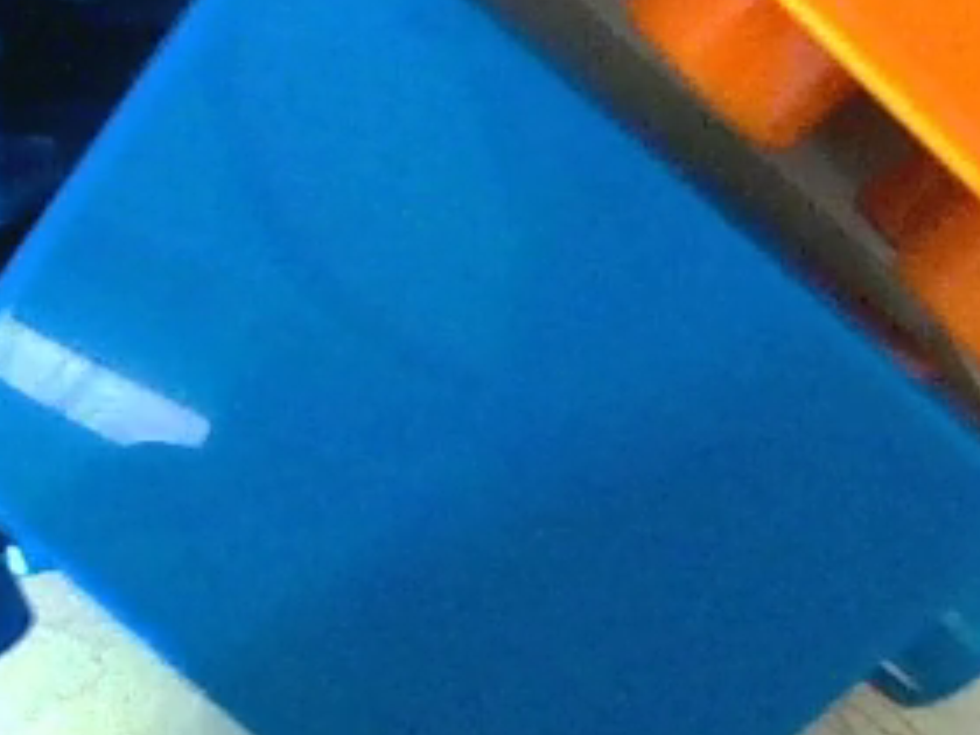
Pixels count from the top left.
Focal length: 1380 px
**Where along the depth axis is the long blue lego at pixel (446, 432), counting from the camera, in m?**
About 0.057 metres.

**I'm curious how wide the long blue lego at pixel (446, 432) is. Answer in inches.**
It's about 1.5 inches across.

